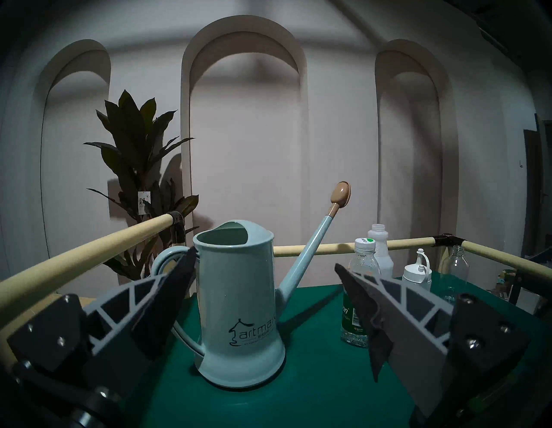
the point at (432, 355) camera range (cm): 5
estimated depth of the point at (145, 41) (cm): 113
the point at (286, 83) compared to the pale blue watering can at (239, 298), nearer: pale blue watering can at (239, 298)
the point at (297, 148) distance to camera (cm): 150
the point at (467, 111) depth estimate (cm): 145
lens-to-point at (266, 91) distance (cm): 144
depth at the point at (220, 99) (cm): 141
